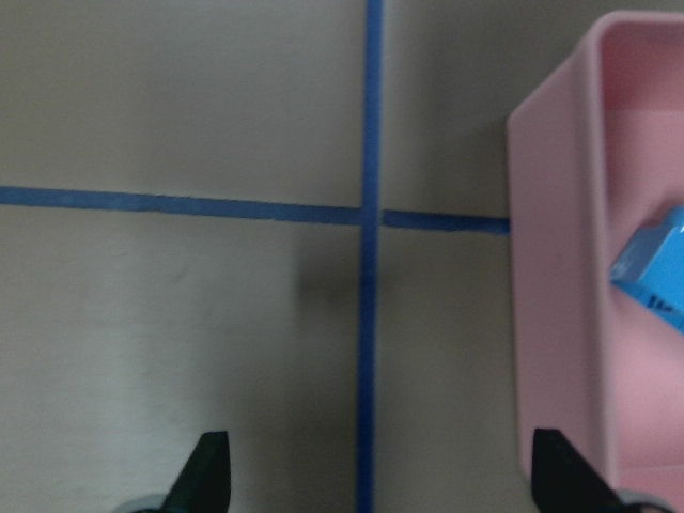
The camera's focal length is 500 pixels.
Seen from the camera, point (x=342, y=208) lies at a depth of 288 mm.
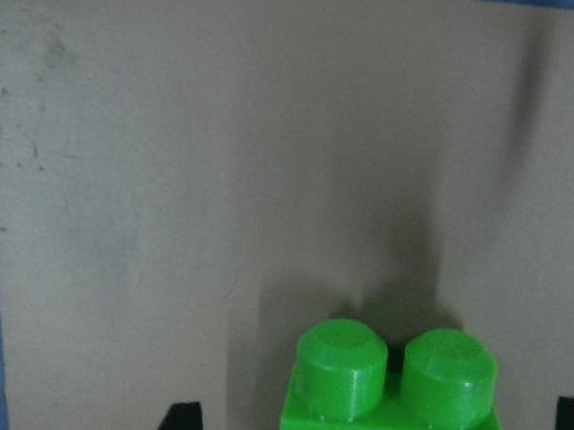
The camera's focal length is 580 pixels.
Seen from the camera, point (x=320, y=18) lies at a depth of 158 mm.
